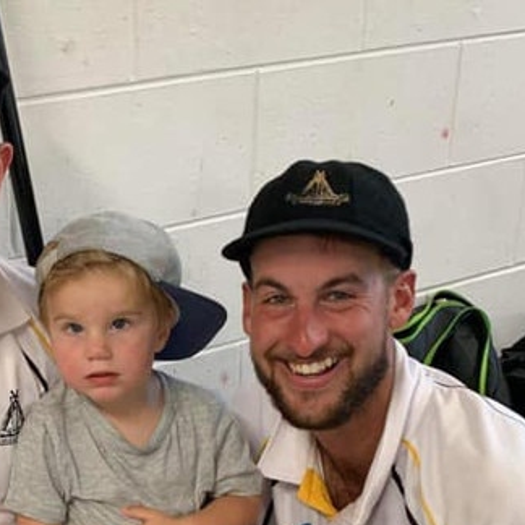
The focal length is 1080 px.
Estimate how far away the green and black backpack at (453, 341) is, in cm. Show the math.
Endpoints: (395, 336), (510, 398)
Actual span ≈ 24.2 cm
Span in the image = sqrt((510 - 395)^2 + (398 - 336)^2) = 131 px
Distance from the camera = focal length * actual span / span in the image = 1080 * 24.2 / 131 = 199.5 cm
